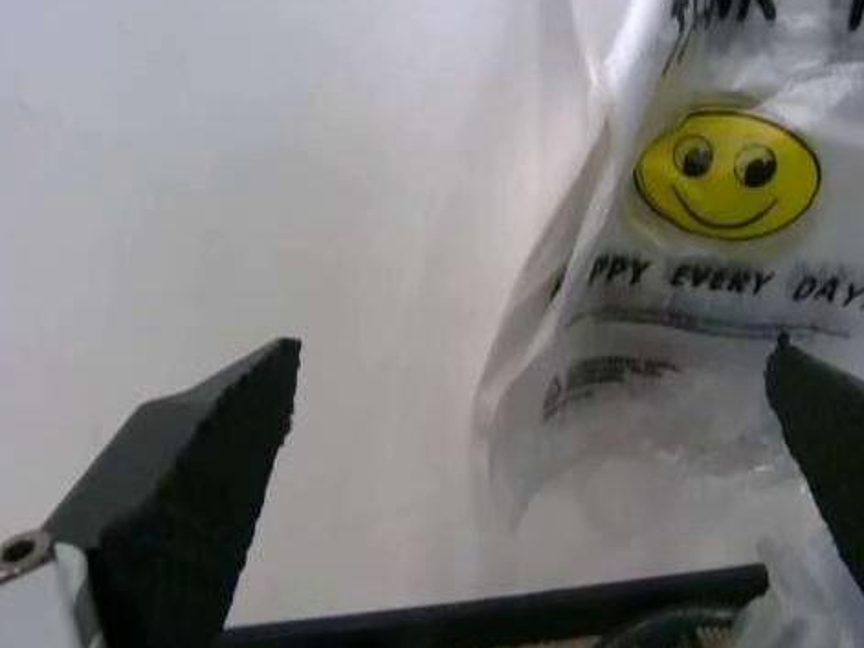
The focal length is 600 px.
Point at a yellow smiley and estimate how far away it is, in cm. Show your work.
Pixel: (727, 177)
Opposite edges: (647, 149), (811, 203)
Apparent size = √((811 - 647)² + (203 - 149)²) = 173 px
Real size ≈ 10.4 cm
Depth = focal length × real size / apparent size = 600 × 10.4 / 173 = 36.1 cm
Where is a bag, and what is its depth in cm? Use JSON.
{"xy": [824, 89], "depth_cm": 34.3}
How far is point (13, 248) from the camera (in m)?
0.35
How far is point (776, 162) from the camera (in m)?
0.36
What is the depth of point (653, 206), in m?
0.38
